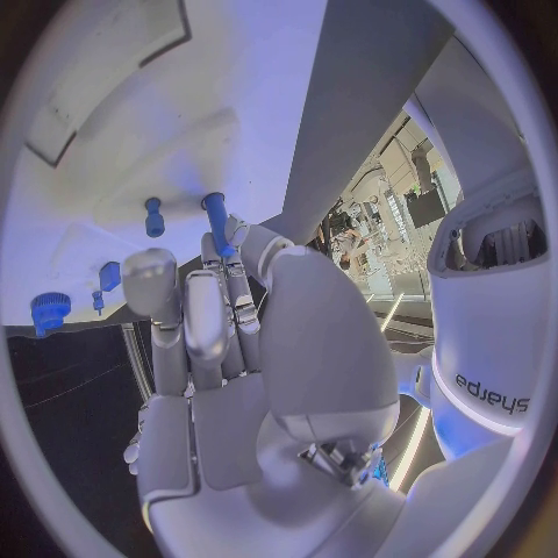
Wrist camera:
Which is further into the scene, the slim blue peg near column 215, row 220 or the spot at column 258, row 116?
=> the slim blue peg near column 215, row 220
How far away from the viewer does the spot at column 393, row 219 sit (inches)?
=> 88.2in
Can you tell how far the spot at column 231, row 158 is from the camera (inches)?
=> 3.9in
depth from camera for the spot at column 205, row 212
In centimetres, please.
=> 13.5cm
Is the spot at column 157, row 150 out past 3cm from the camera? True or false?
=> true
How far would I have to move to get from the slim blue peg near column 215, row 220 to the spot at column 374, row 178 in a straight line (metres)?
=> 2.766m
